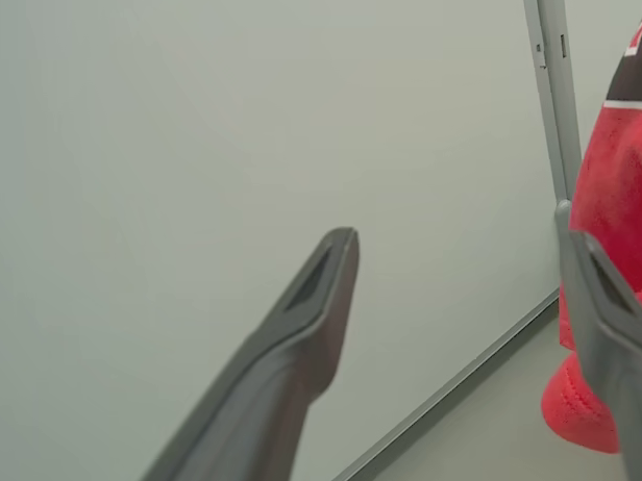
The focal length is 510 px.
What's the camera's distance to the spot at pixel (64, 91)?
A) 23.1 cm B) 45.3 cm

B

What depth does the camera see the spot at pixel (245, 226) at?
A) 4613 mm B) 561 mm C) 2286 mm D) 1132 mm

B

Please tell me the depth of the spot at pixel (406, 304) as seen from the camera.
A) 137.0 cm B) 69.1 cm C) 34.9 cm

B

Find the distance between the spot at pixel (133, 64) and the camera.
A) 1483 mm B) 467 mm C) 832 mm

B

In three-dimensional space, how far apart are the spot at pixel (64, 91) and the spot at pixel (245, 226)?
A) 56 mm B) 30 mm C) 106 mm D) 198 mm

D

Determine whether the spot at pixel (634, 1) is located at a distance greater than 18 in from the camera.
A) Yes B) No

A

